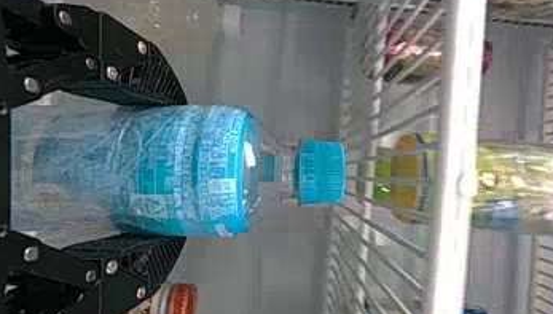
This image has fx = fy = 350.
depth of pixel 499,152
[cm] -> 18.8 centimetres
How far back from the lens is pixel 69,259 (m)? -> 0.111 metres
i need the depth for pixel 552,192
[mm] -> 179 millimetres
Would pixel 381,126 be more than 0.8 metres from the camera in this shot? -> no
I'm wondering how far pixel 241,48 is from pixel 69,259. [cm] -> 41.8 centimetres
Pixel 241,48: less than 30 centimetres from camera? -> no
